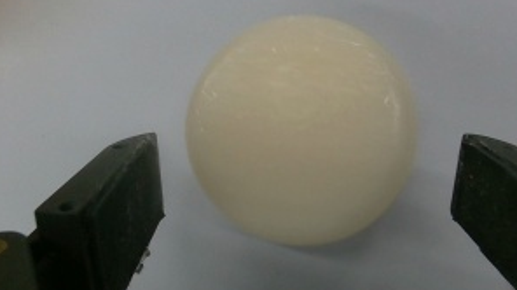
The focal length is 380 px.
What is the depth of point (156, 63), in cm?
14.4
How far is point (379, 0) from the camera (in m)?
0.134
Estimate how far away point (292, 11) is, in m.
0.138
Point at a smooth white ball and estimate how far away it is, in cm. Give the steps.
Position in the image: (301, 123)
Edges: (187, 130), (414, 130)
Size in pixels = 414 - 187 = 227 px
Physical size ≈ 6.3 cm
Depth = focal length · physical size / size in pixels = 380 · 6.3 / 227 = 10.5 cm
